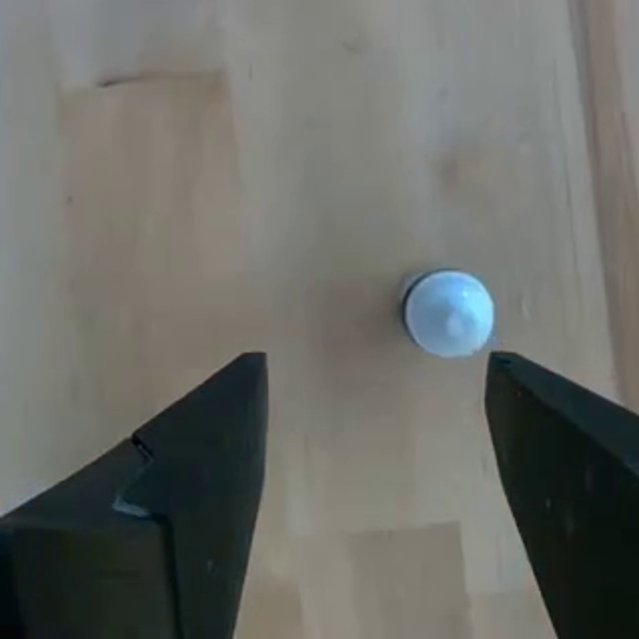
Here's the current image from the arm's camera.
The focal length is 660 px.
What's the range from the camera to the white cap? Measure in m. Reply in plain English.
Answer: I'd say 0.132 m.
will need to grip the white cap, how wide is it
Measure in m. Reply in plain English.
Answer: Around 0.019 m, I'd say.
